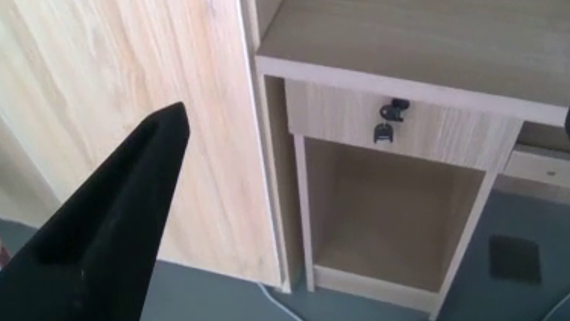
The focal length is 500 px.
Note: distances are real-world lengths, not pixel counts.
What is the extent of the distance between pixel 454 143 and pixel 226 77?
0.931ft

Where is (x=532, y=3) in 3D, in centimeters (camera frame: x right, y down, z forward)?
(31.3, -19.7, 59.1)

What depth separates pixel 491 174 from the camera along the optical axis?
624 millimetres

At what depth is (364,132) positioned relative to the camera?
0.61 m

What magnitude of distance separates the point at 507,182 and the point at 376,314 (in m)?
0.44

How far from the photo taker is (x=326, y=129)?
0.63 meters

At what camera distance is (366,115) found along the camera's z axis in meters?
0.59

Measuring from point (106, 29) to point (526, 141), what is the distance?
0.51 m

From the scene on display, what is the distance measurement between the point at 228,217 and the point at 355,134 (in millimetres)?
319

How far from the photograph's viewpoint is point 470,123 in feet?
1.82

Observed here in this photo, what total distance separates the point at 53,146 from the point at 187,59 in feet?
1.18

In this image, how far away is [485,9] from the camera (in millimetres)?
587

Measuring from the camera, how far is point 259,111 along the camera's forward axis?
628 millimetres

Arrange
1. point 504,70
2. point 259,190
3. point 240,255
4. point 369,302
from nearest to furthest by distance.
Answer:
point 504,70 → point 259,190 → point 240,255 → point 369,302

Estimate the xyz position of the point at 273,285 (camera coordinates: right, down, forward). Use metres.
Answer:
(-0.018, 0.252, 1.018)

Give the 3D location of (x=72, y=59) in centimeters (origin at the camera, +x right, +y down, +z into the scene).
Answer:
(-26.7, -12.7, 64.9)

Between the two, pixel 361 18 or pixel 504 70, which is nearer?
pixel 504 70

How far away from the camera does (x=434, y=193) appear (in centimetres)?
106.2

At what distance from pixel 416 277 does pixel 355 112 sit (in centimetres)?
50.4

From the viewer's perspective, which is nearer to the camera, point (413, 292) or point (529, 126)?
point (529, 126)

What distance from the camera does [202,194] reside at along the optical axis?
81.3 centimetres

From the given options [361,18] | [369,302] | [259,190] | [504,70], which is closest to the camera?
[504,70]

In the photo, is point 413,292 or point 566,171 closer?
point 566,171
